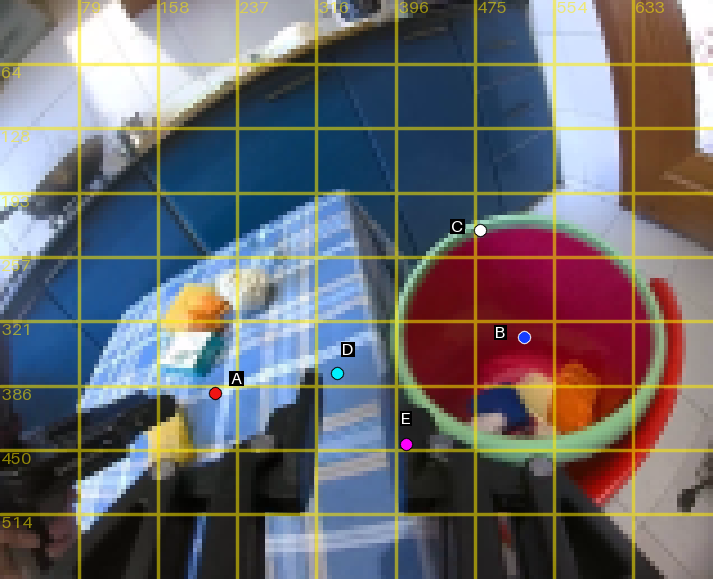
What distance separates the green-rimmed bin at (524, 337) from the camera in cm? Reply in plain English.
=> Roughly 40.6 centimeters from the viewpoint.
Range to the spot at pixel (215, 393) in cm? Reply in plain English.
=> 28.9 centimeters, roughly.
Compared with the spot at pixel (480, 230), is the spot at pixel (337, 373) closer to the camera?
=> Yep
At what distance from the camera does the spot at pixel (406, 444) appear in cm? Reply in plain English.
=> About 7.7 centimeters from the camera.
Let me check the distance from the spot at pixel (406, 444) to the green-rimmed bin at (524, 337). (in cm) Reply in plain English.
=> Looks like 39.6 centimeters.
